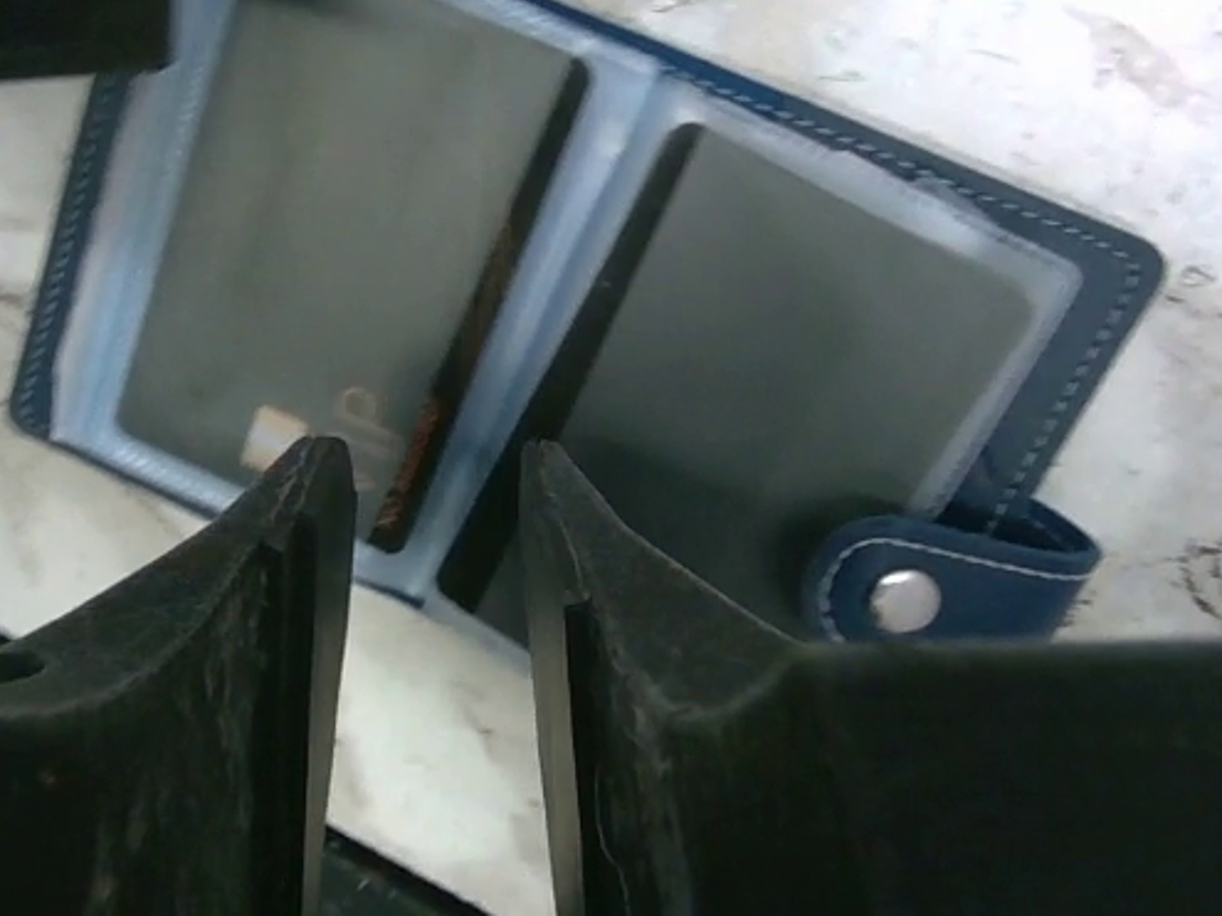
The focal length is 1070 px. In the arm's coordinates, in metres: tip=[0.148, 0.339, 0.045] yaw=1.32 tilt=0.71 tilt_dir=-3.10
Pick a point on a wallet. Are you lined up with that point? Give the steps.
Wallet: pixel (453, 235)
Spot straight below the gripper: (479, 413)
Error right in the picture: about -0.004 m
Error up in the picture: about 0.029 m
Picture right, in the arm's axes = (cos(yaw), sin(yaw)) = (cos(1.32), sin(1.32)) = (0.248, 0.969)
Picture up, in the arm's axes = (-sin(yaw), cos(yaw)) = (-0.969, 0.248)
Move = error right * picture right + error up * picture up = -0.004 * (0.248, 0.969) + 0.029 * (-0.969, 0.248) = (-0.029, 0.003) m
Goal = tip + move = (0.148, 0.339) + (-0.029, 0.003) = (0.119, 0.342) m
Distance to move = sqrt((-0.029)^2 + 0.003^2) = 0.029 m
Lined up (within 0.02 m)? 0.029 >= 0.02, so no
